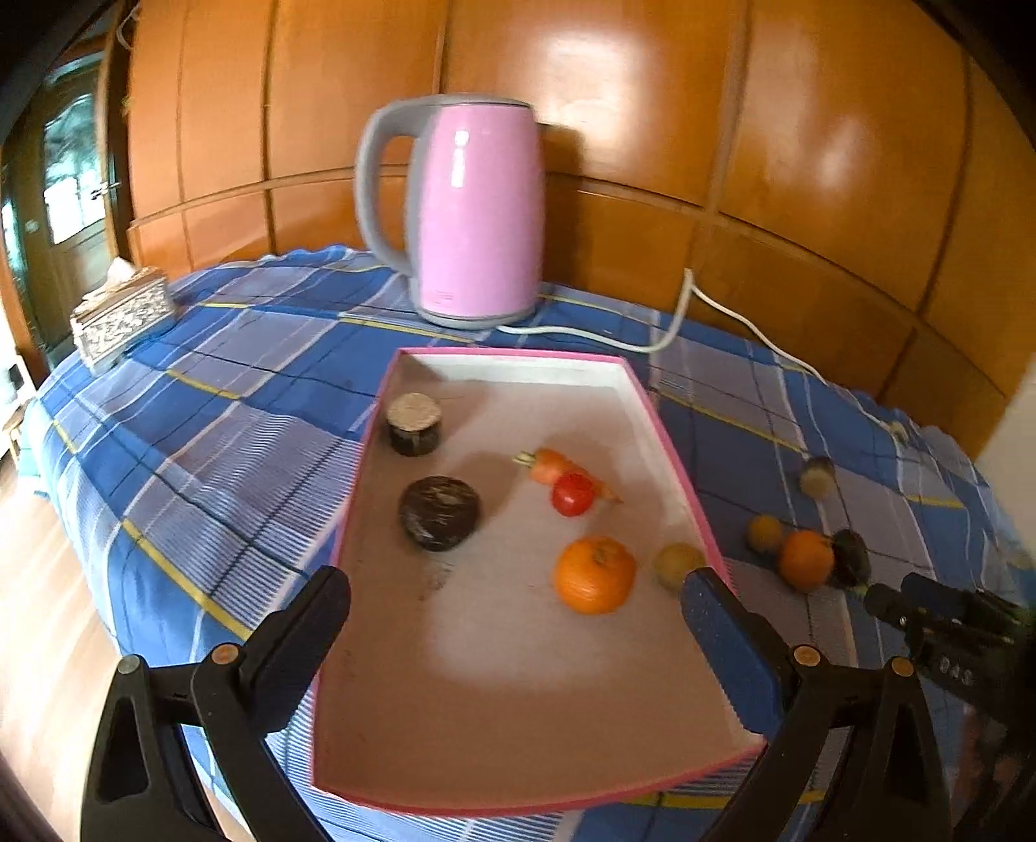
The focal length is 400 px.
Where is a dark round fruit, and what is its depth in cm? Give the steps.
Location: (437, 507)
Edge pixels: (408, 536), (468, 485)
Apparent span = sqrt((468 - 408)**2 + (536 - 485)**2) = 79 px
Real span ~ 4.2 cm
Distance from the camera = focal length * real span / apparent span = 400 * 4.2 / 79 = 21.3 cm
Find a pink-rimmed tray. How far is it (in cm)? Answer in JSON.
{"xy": [465, 694], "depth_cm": 15.2}
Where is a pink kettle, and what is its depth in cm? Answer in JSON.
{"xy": [472, 226], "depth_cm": 32.6}
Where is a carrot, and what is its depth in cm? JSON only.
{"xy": [544, 466], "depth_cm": 23.7}
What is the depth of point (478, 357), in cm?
31.2
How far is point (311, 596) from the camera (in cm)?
8.4
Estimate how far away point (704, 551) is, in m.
0.191
